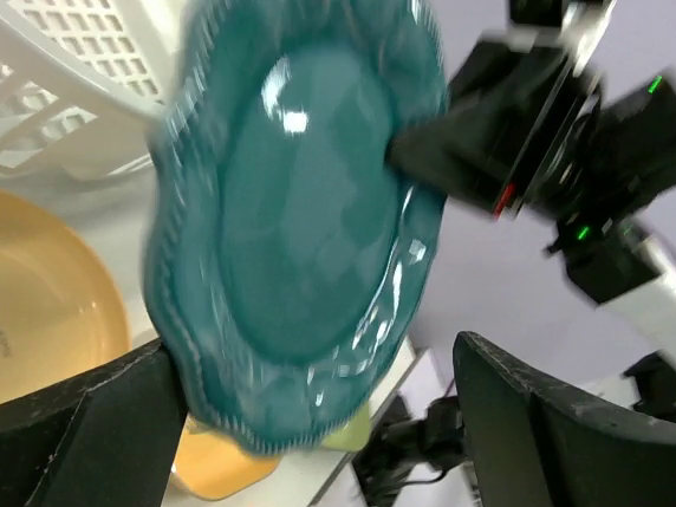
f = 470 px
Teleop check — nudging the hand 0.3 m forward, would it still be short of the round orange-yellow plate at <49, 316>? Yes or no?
no
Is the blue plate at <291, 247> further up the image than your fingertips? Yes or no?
yes
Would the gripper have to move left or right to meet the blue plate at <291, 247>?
left
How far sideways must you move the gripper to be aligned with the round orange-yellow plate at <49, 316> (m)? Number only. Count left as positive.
0.204
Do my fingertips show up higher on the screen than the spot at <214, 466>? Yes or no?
yes
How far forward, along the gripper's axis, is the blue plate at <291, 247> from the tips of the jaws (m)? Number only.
0.047
